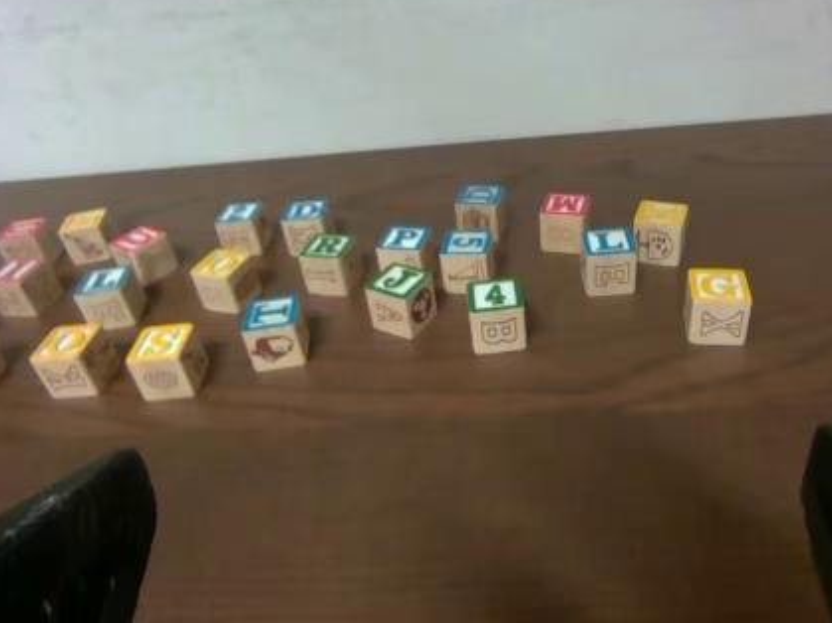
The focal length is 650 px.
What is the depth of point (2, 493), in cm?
31.7
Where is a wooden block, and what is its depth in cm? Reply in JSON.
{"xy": [717, 294], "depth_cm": 34.1}
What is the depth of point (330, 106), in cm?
60.6
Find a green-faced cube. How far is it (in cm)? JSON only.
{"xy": [497, 304], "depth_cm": 35.3}
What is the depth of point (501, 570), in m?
0.257
